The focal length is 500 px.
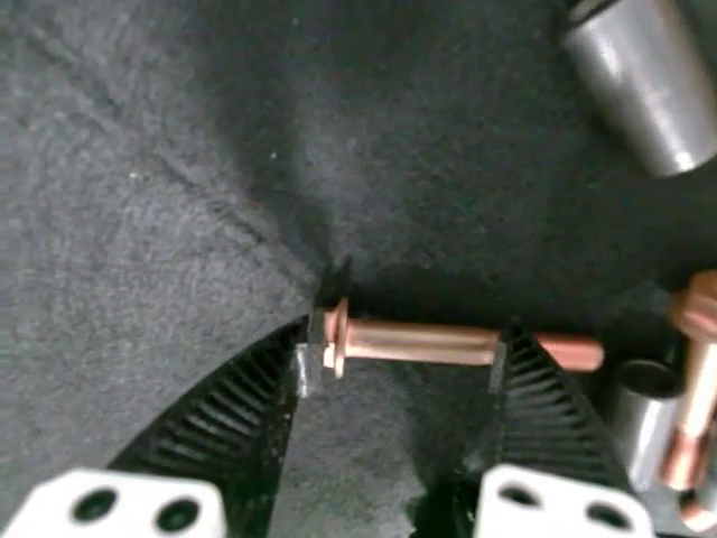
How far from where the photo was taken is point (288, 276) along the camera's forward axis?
0.435 feet

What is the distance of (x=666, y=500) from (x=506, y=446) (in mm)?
113

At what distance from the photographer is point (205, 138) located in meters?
0.116

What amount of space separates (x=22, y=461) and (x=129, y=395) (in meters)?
0.060

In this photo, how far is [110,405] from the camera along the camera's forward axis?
16.2cm

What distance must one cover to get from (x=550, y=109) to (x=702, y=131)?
0.028 metres

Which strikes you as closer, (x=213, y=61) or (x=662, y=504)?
(x=213, y=61)

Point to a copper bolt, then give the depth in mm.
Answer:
(448, 342), 129 mm

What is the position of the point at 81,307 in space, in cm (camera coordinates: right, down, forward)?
(-7.8, 1.1, 14.3)

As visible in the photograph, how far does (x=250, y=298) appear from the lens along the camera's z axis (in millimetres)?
137

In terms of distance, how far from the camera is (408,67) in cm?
10.6

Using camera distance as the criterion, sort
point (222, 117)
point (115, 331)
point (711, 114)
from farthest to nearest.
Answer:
point (115, 331) → point (222, 117) → point (711, 114)

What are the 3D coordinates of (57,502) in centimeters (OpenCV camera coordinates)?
(-4.2, 3.2, 7.0)

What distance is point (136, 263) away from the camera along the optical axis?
13.5 cm

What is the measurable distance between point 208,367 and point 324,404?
3.6 centimetres

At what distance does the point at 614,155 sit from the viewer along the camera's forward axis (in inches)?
4.35

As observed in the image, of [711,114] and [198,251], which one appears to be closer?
[711,114]

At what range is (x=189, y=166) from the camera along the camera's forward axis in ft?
0.394
